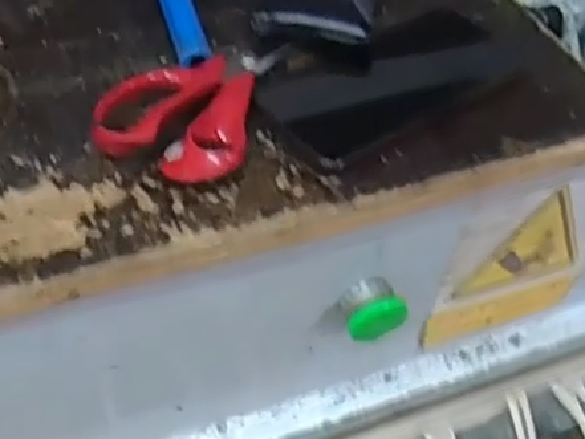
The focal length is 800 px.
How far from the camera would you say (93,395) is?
61.4cm

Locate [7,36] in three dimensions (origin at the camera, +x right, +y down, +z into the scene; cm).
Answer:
(-18.1, -11.6, 50.5)

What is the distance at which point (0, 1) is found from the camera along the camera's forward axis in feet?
1.740

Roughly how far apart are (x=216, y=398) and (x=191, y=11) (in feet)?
1.007

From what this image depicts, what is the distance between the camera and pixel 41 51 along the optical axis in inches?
19.53

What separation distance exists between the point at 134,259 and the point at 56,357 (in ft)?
0.832

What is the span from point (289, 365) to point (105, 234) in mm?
286

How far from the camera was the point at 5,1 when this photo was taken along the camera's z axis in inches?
20.89

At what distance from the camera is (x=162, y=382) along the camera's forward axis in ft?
2.077

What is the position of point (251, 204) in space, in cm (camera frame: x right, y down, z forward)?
(-2.1, -0.8, 41.5)

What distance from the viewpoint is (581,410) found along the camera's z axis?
0.655 metres

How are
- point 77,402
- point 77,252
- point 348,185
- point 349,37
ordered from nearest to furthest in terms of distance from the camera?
1. point 77,252
2. point 348,185
3. point 349,37
4. point 77,402

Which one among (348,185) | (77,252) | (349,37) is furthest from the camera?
(349,37)

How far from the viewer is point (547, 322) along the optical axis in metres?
0.642

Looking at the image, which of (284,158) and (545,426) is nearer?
(284,158)

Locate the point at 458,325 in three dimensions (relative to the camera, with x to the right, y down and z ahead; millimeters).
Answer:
(123, 79, 603)

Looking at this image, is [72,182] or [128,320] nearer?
[72,182]

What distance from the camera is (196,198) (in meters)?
0.416

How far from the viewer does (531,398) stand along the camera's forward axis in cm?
66.9

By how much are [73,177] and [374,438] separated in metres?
0.331

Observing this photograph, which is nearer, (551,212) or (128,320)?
(551,212)

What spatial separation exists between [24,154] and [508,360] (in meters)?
0.391

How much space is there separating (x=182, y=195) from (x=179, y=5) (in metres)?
0.151
